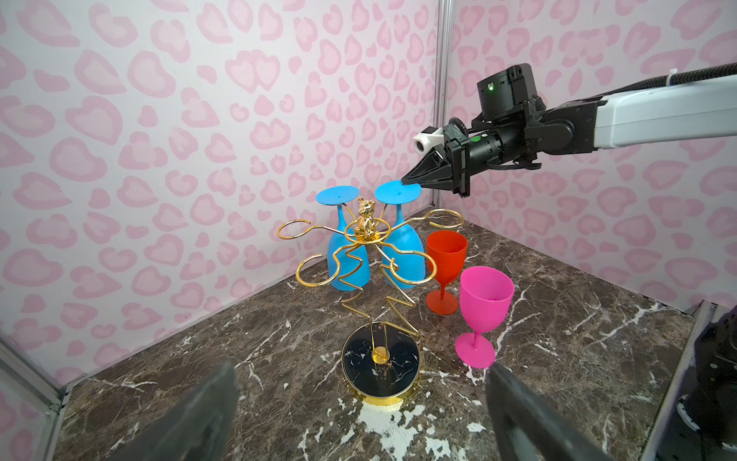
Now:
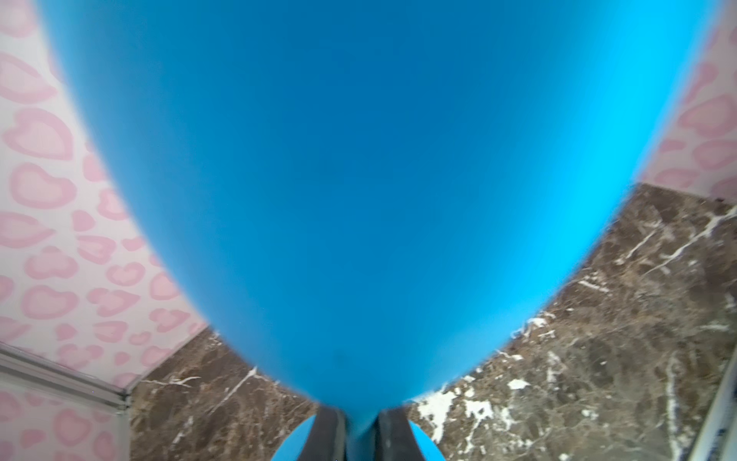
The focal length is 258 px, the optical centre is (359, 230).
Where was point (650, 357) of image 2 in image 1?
[589, 417]
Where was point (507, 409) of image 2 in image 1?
[463, 450]
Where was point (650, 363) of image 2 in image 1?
[589, 422]
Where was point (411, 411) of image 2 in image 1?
[373, 442]
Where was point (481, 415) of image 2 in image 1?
[439, 453]
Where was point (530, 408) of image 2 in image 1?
[485, 451]
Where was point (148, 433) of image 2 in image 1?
[82, 436]
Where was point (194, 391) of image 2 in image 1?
[147, 396]
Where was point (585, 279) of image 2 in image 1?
[539, 342]
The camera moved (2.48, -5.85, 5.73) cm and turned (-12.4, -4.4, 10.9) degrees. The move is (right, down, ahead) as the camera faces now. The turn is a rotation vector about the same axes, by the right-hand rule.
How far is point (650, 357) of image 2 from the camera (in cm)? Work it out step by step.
In image 1: (589, 417)
Lens distortion: small, but non-square pixels can throw off triangulation
Depth by eye ~ 36.5 cm
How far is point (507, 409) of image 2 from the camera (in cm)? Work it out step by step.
In image 1: (463, 450)
Lens distortion: small, but non-square pixels can throw off triangulation
Depth by eye ~ 37.4 cm
